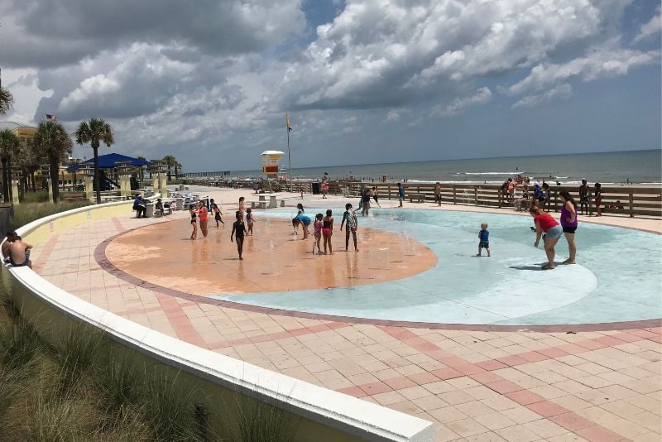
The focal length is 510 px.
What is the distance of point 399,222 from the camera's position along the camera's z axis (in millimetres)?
22578

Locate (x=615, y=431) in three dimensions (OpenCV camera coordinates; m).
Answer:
(2.57, 1.90, 4.61)

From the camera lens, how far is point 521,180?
88.7ft

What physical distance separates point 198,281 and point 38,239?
30.6 feet

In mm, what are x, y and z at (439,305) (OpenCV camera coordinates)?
(2011, 1567, 9430)

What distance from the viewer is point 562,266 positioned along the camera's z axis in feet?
40.9

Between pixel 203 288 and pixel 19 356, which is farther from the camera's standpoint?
pixel 203 288

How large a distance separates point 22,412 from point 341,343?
155 inches

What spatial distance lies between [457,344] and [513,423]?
2259 mm

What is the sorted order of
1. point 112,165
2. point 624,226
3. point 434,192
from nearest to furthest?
point 624,226 → point 434,192 → point 112,165

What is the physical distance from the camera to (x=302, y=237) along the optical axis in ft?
60.8

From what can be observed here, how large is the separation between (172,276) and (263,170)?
120 ft

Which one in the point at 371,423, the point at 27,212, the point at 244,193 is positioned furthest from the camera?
the point at 244,193

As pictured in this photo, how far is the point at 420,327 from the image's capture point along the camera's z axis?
7875 millimetres

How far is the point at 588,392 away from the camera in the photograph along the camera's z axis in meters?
5.43

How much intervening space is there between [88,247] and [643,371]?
16.1m

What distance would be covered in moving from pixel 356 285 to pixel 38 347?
644 centimetres

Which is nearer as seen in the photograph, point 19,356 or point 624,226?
point 19,356

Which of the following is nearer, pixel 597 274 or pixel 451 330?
pixel 451 330

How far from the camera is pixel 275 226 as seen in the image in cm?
2227

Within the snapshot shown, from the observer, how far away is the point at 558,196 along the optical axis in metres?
24.4

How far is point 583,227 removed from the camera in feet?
63.6

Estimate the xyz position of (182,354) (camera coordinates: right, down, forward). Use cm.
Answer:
(-136, 122, 466)
